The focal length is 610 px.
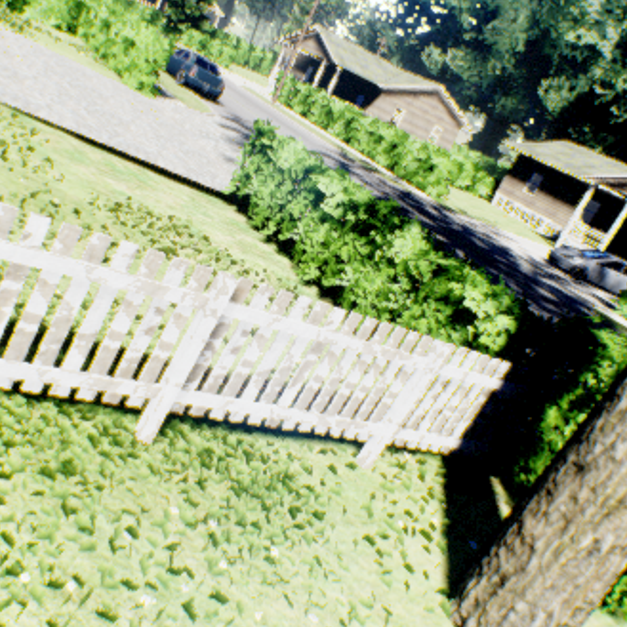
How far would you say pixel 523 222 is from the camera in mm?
45042

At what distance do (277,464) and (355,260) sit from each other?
216 inches

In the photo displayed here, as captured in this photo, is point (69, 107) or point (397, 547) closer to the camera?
point (397, 547)

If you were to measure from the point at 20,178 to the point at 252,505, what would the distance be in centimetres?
571

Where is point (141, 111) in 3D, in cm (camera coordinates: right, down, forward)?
(-506, -599, 1723)

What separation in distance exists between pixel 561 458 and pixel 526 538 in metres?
0.62

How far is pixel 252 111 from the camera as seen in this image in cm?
3191

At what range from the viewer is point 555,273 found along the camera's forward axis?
26.9m

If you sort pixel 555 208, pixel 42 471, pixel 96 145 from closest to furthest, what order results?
pixel 42 471
pixel 96 145
pixel 555 208

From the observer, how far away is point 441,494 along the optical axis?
6.55m

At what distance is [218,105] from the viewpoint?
27.7 metres

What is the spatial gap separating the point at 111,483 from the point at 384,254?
5.75 metres

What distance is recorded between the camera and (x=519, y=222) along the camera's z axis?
4418cm

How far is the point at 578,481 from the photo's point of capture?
14.3 ft

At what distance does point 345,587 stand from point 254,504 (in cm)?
89

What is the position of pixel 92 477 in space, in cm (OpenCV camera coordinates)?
(-149, 107, 411)

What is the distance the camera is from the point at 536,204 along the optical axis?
44.3 m

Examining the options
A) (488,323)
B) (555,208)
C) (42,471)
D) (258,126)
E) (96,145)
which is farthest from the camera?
(555,208)

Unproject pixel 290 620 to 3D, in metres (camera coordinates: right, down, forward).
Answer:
(-0.16, 1.96, 4.12)

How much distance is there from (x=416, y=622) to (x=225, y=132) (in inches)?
751

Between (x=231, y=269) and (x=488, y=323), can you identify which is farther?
(x=231, y=269)

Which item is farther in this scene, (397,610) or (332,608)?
(397,610)

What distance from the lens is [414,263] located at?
8.50 meters
